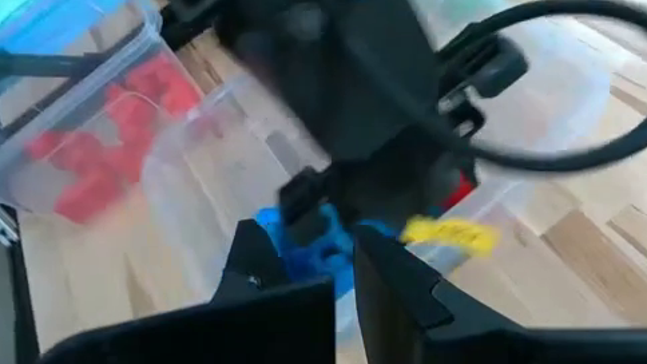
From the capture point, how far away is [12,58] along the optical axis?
48.6cm

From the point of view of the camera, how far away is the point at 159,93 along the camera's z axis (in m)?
0.43

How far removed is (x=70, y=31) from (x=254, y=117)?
0.830ft

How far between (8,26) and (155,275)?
327mm

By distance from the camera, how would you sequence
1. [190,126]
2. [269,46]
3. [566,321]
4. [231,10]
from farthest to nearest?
1. [190,126]
2. [566,321]
3. [231,10]
4. [269,46]

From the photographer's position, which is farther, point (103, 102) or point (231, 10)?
point (103, 102)

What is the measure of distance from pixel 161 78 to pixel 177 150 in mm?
106

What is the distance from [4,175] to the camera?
38.6cm

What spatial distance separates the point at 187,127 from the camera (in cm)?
48.9

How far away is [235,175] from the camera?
1.515ft

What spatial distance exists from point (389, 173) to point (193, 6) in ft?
0.38

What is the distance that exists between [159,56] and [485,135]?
0.31m

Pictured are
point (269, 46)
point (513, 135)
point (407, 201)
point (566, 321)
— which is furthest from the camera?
point (513, 135)

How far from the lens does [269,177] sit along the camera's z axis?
0.45 meters

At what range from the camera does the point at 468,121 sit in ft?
0.84

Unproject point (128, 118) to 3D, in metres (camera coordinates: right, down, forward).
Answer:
(-0.194, -0.064, 0.428)

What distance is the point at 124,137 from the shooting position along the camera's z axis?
443 mm

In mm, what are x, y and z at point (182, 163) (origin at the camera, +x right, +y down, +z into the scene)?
(-162, -21, 494)

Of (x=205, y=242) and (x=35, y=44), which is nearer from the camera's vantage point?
(x=205, y=242)

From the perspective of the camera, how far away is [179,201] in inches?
18.63

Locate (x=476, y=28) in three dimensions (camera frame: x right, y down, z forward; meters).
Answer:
(0.087, -0.087, 0.244)

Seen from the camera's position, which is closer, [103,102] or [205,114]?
[103,102]

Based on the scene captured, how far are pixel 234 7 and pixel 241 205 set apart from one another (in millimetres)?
291
